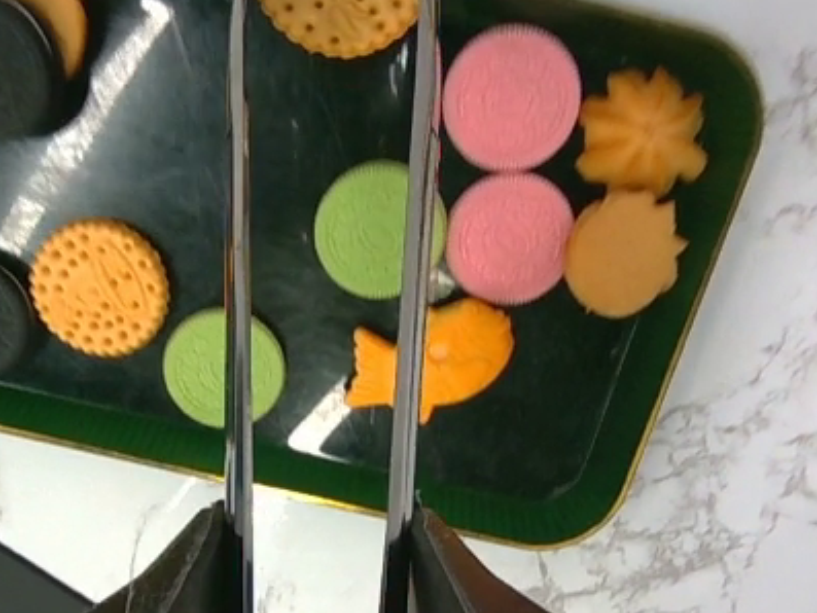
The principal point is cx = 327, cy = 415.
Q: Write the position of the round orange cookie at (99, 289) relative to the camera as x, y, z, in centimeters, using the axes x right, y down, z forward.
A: (-8.0, -4.4, 28.1)
